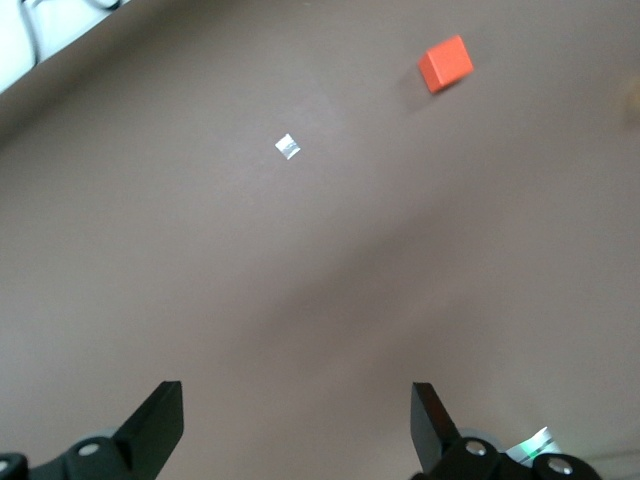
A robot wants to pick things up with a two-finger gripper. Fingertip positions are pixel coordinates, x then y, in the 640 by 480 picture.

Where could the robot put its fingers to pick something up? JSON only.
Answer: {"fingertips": [[415, 79], [467, 46]]}

